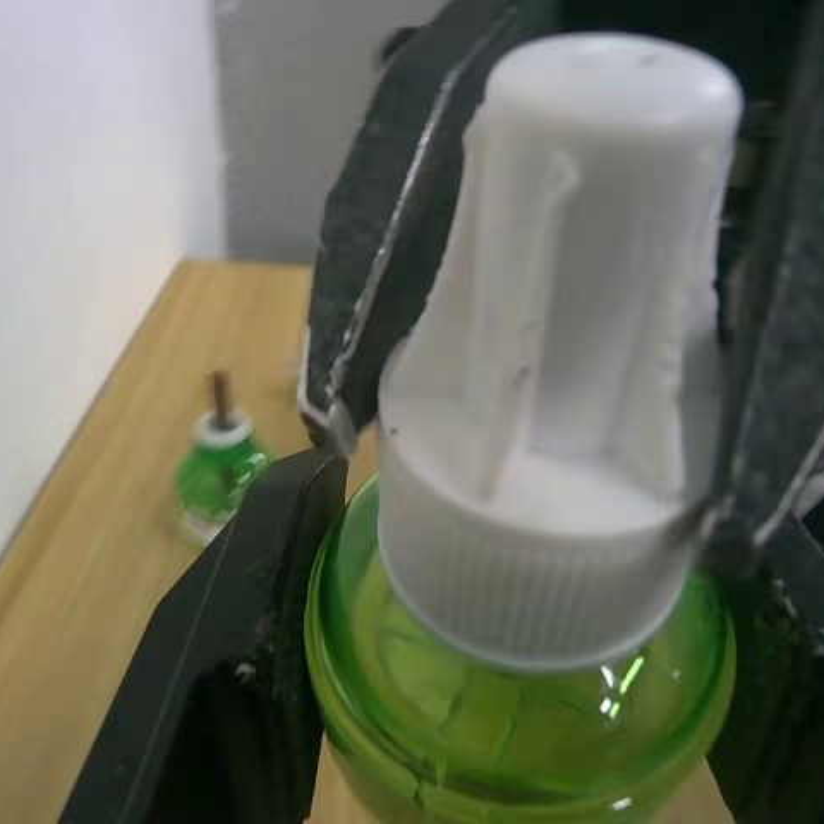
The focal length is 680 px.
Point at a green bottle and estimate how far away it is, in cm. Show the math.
Position in the image: (225, 459)
Opposite edges: (194, 545), (243, 414)
Size in pixels = √((243 - 194)² + (545 - 414)²) = 140 px
Real size ≈ 6.0 cm
Distance = focal length · real size / size in pixels = 680 · 6.0 / 140 = 29.1 cm
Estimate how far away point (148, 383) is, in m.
0.382
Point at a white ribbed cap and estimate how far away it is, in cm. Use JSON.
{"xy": [490, 496], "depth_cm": 5.2}
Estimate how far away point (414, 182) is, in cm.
6.0
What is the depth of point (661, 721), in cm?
6.1
